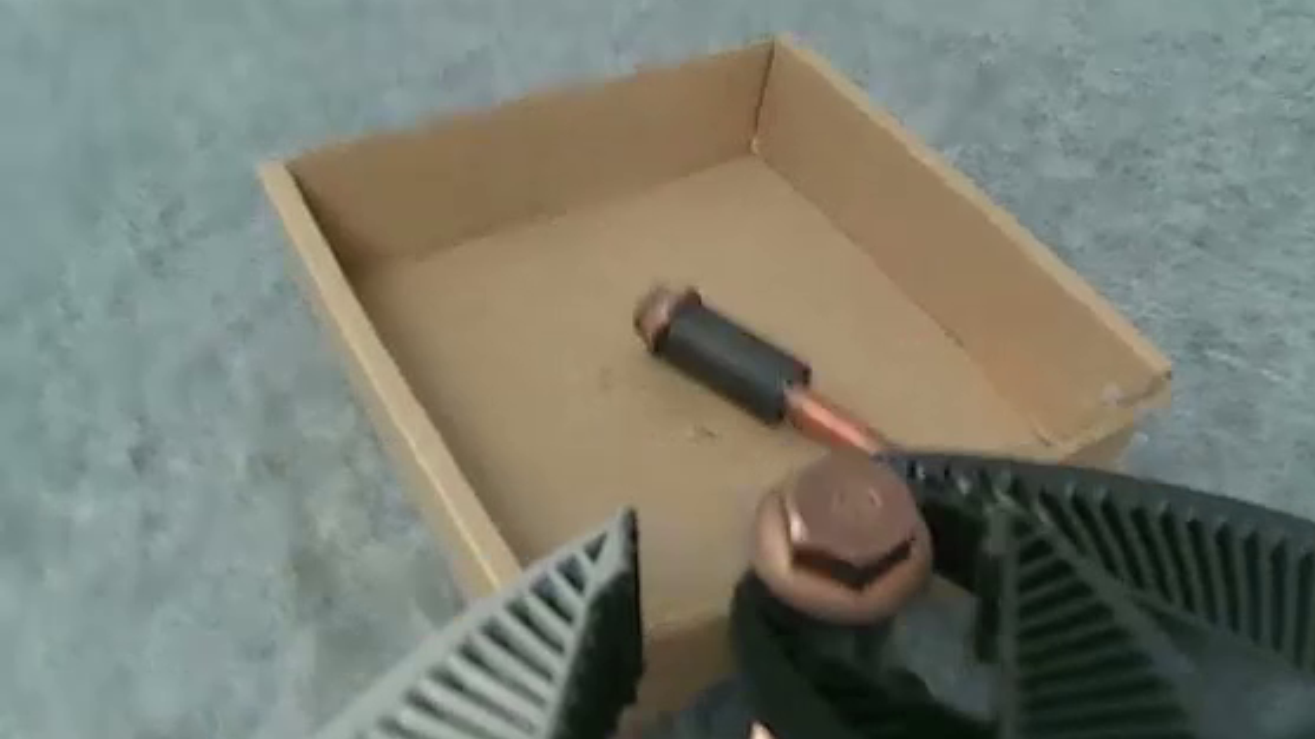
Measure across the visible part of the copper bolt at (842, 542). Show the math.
Real span ≈ 1.9 cm
Edge pixels: (785, 600), (904, 481)
Apparent span = sqrt((904 - 785)^2 + (600 - 481)^2) = 168 px
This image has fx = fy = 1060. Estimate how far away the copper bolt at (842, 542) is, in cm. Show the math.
Distance from the camera = focal length * real span / apparent span = 1060 * 1.9 / 168 = 12.0 cm
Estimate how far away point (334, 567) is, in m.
0.206
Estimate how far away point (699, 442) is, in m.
0.232
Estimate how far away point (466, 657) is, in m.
0.098
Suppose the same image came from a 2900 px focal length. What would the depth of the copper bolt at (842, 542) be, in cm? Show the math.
Distance from the camera = focal length * real span / apparent span = 2900 * 1.9 / 168 = 32.8 cm
